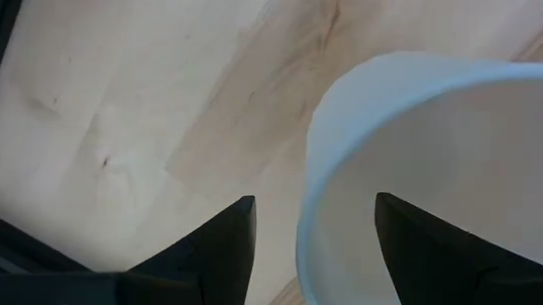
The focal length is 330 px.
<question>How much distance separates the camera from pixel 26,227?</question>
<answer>208 mm</answer>
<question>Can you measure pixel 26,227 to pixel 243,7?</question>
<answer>189 mm</answer>
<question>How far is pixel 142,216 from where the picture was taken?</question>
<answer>195 mm</answer>
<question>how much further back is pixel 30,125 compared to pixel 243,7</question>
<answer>32 mm</answer>
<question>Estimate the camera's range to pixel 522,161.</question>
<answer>164 mm</answer>
